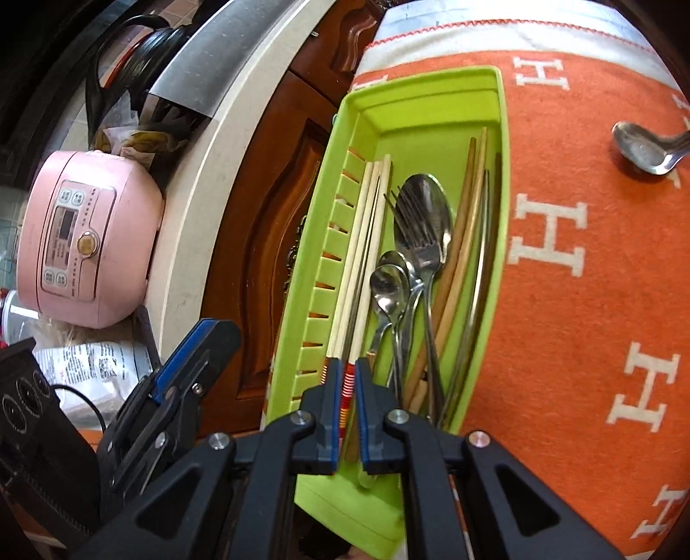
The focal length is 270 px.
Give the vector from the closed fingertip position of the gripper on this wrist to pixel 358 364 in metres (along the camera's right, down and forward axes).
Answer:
(0.004, -0.006, -0.015)

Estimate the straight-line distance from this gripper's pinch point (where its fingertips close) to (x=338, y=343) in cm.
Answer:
5.3

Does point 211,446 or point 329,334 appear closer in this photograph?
point 211,446

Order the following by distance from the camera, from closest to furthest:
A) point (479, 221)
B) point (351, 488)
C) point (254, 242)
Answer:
1. point (479, 221)
2. point (351, 488)
3. point (254, 242)

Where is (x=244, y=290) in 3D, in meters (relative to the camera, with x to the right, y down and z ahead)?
(-0.115, -0.007, 0.282)

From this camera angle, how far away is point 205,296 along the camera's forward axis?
237 millimetres

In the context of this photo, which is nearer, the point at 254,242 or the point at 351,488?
the point at 351,488

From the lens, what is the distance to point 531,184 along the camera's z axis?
0.390ft

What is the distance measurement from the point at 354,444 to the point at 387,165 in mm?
201

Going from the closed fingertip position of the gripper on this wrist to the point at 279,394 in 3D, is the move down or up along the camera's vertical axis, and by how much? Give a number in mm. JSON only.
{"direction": "down", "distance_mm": 29}

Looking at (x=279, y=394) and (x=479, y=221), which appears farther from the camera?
(x=279, y=394)

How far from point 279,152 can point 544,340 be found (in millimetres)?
310

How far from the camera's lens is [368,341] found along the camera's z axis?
0.562 feet

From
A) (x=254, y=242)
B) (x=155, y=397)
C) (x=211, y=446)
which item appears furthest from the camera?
(x=254, y=242)

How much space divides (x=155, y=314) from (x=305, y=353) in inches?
6.65

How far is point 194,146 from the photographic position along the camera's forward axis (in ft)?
0.787

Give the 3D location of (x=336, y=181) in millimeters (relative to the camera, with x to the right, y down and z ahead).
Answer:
(-7, -79, 169)

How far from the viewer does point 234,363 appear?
0.283 metres

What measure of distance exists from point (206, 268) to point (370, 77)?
0.856ft

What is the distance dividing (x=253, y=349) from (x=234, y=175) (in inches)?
7.96

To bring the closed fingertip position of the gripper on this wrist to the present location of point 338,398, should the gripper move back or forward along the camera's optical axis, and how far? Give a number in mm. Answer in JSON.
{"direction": "back", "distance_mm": 39}

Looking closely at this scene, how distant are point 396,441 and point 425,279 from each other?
3.78 inches

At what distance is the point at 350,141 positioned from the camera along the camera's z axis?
0.170 metres

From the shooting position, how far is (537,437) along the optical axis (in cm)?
10.0

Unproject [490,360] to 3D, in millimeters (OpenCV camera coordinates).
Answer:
(80, 35, 126)

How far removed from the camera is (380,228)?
0.174 metres

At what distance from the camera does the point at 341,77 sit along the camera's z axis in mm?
306
